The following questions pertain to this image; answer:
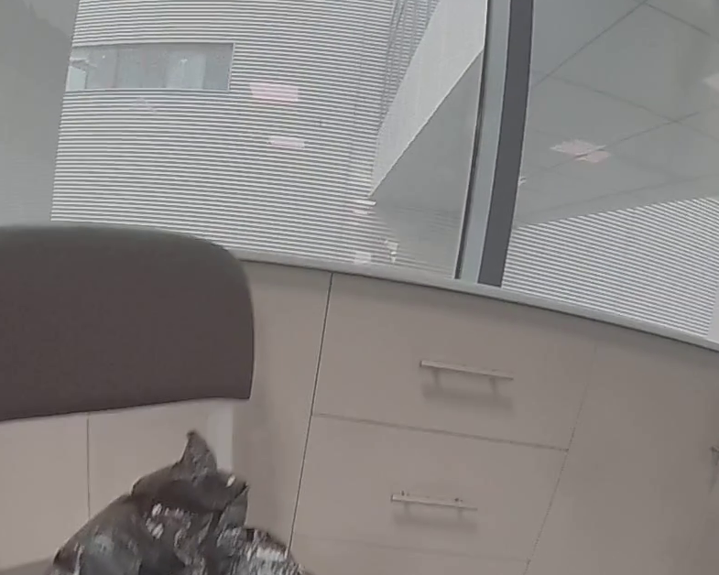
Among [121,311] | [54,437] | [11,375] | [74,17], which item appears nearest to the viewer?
[11,375]

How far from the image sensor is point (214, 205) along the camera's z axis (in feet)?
4.304

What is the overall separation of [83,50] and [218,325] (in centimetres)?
124.4

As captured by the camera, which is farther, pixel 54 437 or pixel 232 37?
pixel 232 37

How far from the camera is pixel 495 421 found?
75.1 centimetres

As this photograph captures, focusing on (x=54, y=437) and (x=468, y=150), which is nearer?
(x=54, y=437)

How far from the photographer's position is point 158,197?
50.97 inches

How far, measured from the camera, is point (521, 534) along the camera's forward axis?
772mm

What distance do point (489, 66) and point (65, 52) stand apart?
1.133 m

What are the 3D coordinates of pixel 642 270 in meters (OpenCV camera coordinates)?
(0.840, -0.082, 1.362)

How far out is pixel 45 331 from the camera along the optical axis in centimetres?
39.3

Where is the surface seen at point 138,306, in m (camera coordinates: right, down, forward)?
(-0.231, 0.013, 0.470)

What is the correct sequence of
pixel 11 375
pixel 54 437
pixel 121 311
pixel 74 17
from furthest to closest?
1. pixel 74 17
2. pixel 54 437
3. pixel 121 311
4. pixel 11 375

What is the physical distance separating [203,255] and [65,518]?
1.945ft

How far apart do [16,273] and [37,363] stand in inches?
3.51

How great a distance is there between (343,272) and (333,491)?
0.357m

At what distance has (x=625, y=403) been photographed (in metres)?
0.771

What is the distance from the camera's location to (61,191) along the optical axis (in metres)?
1.230

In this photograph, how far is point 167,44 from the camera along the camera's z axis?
1290 millimetres

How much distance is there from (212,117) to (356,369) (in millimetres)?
933

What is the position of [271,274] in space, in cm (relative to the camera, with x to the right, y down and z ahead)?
(-12.9, -2.2, 70.5)

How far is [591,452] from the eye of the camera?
0.771 m

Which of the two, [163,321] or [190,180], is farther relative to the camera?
[190,180]
